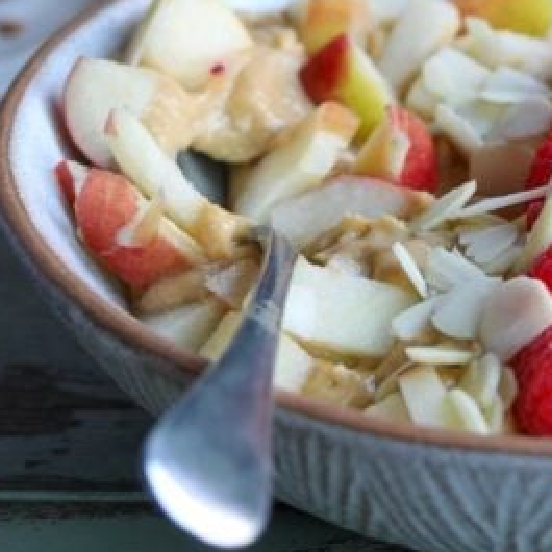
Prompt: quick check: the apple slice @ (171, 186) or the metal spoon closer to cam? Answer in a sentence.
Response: The metal spoon is nearer.

